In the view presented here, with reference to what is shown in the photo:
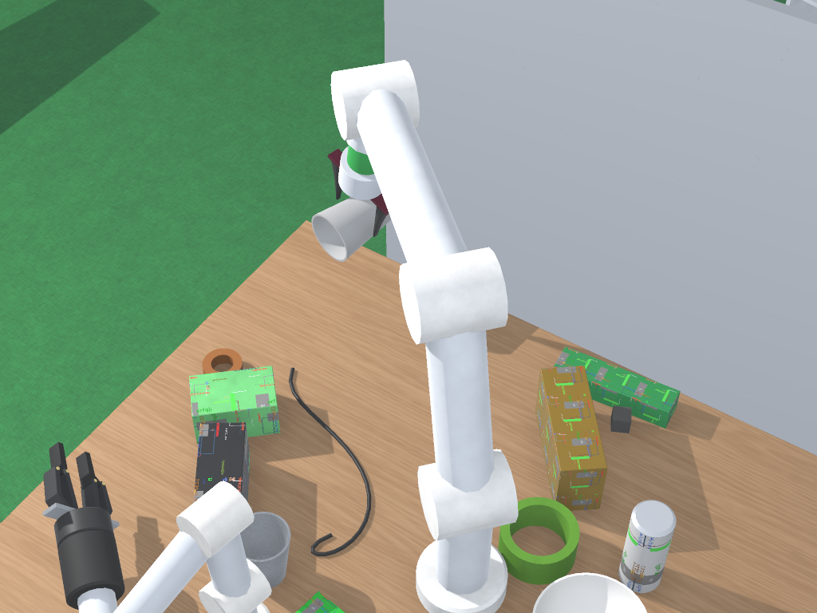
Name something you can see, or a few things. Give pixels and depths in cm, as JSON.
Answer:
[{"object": "can", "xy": [646, 546], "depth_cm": 159.0}]

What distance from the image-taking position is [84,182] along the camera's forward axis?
11.529ft

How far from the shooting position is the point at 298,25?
4.00m

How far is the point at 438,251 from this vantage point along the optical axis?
55.40 inches

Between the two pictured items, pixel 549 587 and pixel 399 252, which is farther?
pixel 399 252

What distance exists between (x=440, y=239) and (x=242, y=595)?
471 millimetres

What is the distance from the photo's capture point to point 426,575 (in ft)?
5.40

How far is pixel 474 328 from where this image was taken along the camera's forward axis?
1.39 meters

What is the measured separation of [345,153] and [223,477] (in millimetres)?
462

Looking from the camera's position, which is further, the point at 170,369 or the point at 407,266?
the point at 170,369

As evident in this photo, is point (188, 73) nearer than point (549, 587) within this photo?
No

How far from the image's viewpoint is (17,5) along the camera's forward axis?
159.69 inches

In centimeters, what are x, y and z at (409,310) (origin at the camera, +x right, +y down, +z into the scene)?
(0.1, 0.4, 140.1)

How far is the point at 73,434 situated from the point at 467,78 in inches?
53.63

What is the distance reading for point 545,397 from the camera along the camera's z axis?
177.2cm

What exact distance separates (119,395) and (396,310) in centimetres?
122.8

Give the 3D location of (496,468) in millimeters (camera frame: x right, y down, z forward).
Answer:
(99, 182, 1502)

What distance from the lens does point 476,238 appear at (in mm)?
2314
